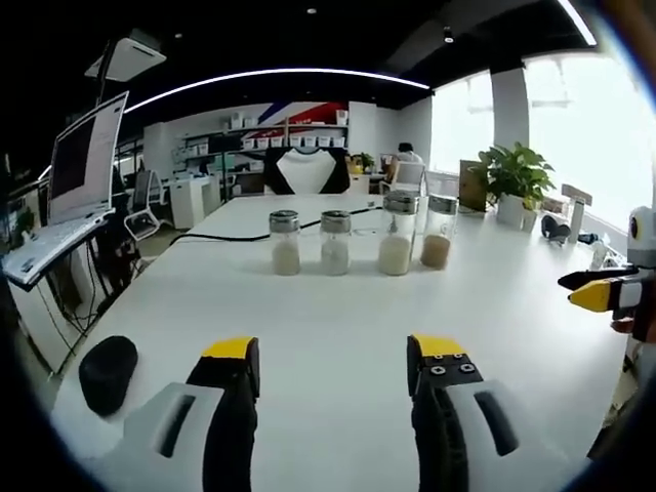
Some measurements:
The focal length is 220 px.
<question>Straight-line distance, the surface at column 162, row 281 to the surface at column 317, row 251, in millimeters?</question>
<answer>Around 295 mm.</answer>
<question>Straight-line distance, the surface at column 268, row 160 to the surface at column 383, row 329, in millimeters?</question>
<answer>Around 1095 mm.</answer>
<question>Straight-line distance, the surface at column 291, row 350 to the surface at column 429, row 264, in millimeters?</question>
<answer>Around 274 mm.</answer>
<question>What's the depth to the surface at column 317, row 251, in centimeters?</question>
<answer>Around 41.4 cm.</answer>
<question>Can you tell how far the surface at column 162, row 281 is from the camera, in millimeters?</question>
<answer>Around 271 mm.</answer>
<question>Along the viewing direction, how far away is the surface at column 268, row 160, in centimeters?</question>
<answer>Around 107.0 cm.</answer>
